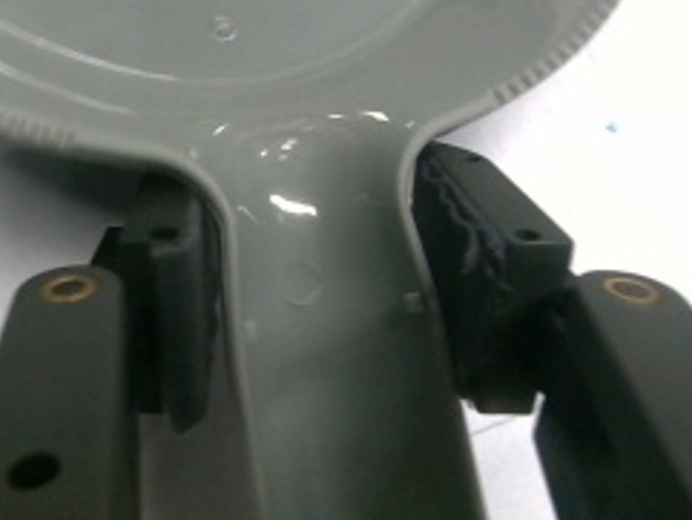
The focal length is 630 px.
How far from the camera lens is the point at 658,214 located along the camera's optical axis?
0.471 feet

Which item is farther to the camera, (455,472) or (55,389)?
(455,472)

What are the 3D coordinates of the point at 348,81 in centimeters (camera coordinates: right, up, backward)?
(0.0, 3.2, -11.3)

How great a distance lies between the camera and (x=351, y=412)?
3.50 inches

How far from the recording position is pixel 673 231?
14.4 cm

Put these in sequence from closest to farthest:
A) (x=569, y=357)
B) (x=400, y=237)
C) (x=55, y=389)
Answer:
(x=55, y=389)
(x=569, y=357)
(x=400, y=237)

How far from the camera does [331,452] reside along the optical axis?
87mm

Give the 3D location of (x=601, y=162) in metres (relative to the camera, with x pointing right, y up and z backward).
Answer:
(0.054, 0.021, -0.140)

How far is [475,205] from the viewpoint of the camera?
90 mm

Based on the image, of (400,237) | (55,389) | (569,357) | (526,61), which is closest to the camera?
(55,389)

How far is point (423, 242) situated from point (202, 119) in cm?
4.1

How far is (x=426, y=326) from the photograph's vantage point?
94 millimetres

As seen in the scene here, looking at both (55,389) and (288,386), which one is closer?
(55,389)

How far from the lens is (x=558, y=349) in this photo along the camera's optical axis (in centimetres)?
8.1

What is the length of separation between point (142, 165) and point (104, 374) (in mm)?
39

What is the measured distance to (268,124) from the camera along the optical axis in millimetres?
103

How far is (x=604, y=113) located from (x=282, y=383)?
0.321 ft

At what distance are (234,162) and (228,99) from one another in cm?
1.4

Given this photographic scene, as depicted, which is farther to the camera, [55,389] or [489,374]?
[489,374]

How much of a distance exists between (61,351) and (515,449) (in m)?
0.091

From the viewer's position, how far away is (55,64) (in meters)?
0.096

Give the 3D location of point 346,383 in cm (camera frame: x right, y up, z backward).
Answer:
(0.0, -1.8, -9.0)

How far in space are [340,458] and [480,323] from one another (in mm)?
27
